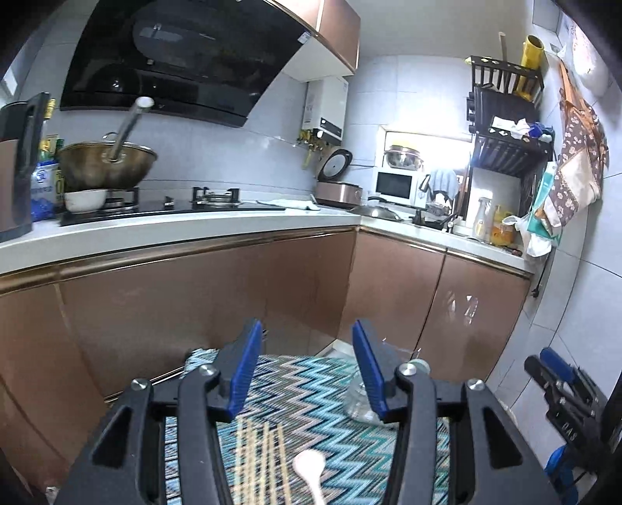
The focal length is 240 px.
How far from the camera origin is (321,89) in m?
1.259

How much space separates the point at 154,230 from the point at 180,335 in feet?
0.853

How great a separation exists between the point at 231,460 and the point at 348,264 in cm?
101.4

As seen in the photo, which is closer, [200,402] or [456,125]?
[200,402]

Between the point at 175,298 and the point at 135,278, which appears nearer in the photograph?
the point at 135,278

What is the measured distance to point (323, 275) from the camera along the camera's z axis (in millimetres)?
1001

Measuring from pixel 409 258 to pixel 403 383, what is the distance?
3.448 ft

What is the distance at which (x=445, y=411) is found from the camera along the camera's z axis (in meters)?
0.065

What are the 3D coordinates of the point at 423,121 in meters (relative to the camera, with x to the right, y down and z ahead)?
(0.818, -0.987, 1.328)

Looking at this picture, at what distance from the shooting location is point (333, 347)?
1.353 meters

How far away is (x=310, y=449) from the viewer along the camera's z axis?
33.0cm

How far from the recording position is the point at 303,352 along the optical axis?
3.458 ft

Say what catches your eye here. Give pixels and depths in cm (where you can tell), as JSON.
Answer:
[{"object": "mat", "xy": [311, 389], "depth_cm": 48.5}, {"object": "white spoon", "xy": [309, 472]}]

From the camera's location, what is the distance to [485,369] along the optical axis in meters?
0.847

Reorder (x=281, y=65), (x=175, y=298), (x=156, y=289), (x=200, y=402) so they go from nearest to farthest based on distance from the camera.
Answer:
(x=200, y=402) → (x=156, y=289) → (x=175, y=298) → (x=281, y=65)

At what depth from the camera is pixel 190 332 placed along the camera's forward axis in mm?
520

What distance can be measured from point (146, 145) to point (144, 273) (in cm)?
68.6

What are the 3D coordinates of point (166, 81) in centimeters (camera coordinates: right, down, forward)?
(-51.7, -65.7, 56.4)
